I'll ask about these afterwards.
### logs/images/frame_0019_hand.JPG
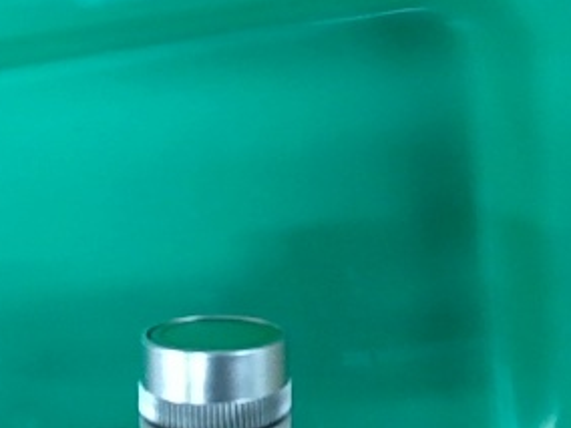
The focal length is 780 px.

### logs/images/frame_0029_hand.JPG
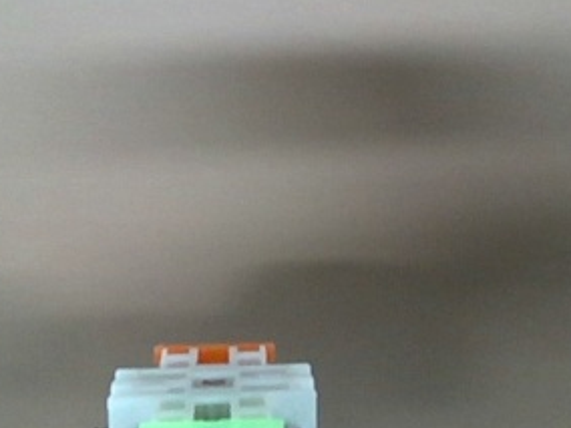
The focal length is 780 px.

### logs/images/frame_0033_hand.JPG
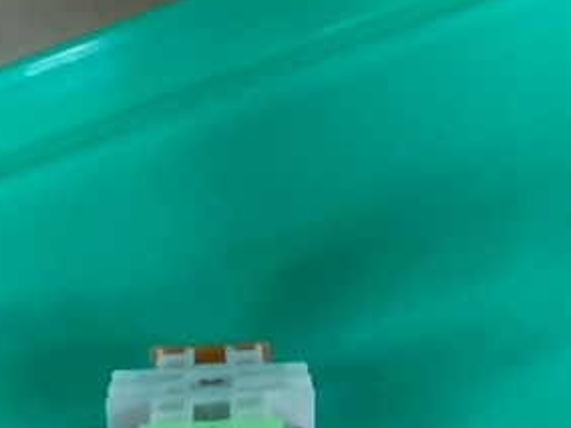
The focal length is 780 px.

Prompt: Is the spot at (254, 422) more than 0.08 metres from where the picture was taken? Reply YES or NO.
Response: YES.

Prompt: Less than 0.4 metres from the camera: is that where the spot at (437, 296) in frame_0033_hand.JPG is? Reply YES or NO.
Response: YES.

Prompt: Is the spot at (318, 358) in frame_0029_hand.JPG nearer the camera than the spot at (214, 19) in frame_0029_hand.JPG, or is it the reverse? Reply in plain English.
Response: I'd say the spot at (214, 19) in frame_0029_hand.JPG.

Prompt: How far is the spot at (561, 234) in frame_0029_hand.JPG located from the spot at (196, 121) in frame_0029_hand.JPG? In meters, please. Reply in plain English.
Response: Best guess: 0.118 metres.

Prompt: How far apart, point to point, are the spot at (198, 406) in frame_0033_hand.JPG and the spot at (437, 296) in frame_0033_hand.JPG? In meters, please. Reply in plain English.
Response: Approximately 0.079 metres.

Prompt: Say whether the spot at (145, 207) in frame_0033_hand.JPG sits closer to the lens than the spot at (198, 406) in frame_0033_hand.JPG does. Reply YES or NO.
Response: NO.

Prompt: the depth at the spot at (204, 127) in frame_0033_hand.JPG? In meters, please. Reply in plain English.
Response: About 0.168 metres.

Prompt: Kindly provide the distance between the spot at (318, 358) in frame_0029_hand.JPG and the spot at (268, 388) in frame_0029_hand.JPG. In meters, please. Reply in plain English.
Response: About 0.121 metres apart.

